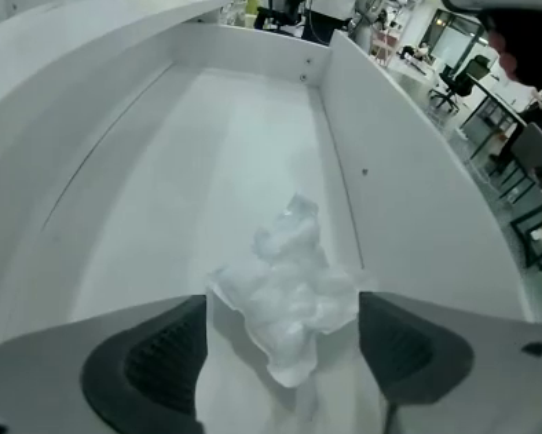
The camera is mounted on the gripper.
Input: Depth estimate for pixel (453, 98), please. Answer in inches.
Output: 95.6 in
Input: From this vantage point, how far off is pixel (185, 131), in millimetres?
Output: 221 mm
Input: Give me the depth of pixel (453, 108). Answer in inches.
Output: 96.8 in
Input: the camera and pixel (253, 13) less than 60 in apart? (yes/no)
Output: No
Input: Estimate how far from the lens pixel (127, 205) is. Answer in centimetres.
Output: 16.2 cm
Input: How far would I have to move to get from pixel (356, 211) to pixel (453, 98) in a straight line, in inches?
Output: 166.8 in
